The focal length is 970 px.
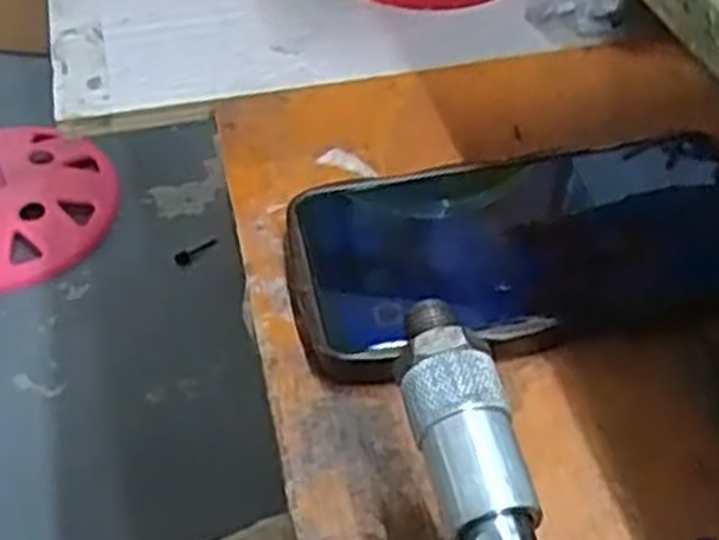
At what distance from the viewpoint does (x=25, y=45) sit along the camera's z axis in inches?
61.30

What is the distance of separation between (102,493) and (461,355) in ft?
3.160

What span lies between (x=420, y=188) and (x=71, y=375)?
92.1 cm

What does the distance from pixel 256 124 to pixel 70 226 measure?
0.978 m

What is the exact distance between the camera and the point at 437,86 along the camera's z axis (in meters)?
0.405

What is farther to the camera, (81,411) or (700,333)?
(81,411)

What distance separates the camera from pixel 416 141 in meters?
0.385

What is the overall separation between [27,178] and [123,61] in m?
0.973

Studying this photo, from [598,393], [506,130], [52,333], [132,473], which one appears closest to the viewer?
[598,393]

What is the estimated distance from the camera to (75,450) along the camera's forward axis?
44.67 inches

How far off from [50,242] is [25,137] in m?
0.184

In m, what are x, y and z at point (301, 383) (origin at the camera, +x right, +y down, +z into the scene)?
(-0.019, 0.037, 0.314)

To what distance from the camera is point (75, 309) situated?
1246mm

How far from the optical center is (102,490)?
3.636 ft

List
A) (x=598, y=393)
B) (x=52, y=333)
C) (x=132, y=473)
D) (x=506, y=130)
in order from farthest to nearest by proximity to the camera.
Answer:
(x=52, y=333) > (x=132, y=473) > (x=506, y=130) > (x=598, y=393)

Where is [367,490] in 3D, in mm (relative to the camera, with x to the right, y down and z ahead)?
(3, 66, 291)

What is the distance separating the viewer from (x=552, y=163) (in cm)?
35.3

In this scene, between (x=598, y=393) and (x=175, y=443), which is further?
(x=175, y=443)

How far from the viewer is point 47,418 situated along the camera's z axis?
115.6cm

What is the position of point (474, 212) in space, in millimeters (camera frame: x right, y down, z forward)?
(41, -20, 342)

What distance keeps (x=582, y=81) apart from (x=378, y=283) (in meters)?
0.141

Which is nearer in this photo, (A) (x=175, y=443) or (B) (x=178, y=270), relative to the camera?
(A) (x=175, y=443)

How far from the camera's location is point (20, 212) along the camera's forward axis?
1293 millimetres
